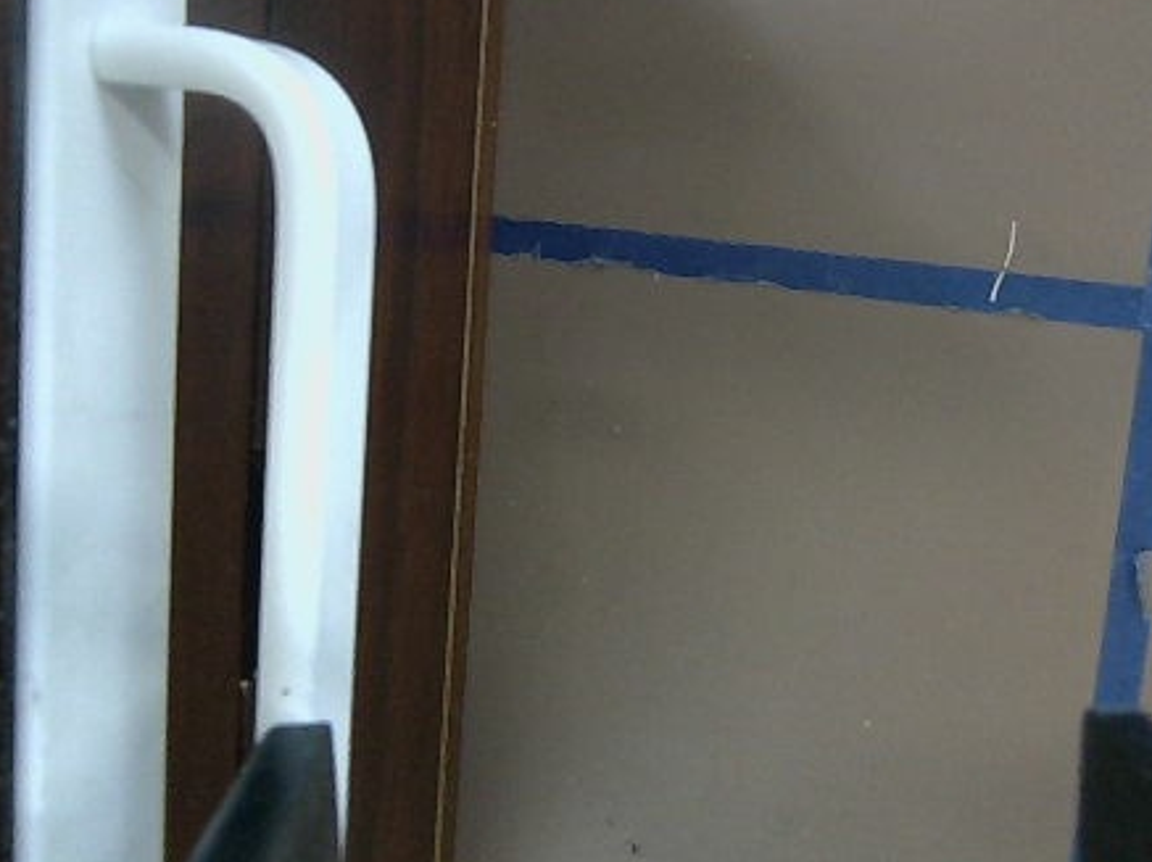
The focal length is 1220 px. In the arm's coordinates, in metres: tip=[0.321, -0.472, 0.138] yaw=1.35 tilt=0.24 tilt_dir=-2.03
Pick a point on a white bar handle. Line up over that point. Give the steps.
White bar handle: pixel (325, 349)
Going straight down, the gripper lands at: (792, 513)
Error right in the picture ≈ -0.040 m
Error up in the picture ≈ 0.054 m
Picture right, in the arm's axes = (cos(yaw), sin(yaw)) = (cos(1.35), sin(1.35)) = (0.219, 0.976)
Picture up, in the arm's axes = (-sin(yaw), cos(yaw)) = (-0.976, 0.219)
Move = error right × picture right + error up × picture up = -0.040 × (0.219, 0.976) + 0.054 × (-0.976, 0.219) = (-0.061, -0.027) m
Goal = tip + move = (0.321, -0.472) + (-0.061, -0.027) = (0.260, -0.499) m
Length of the move = √((-0.061)² + (-0.027)²) = 0.067 m
Lined up before the move (within 0.02 m)? 0.067 ≥ 0.02, so no
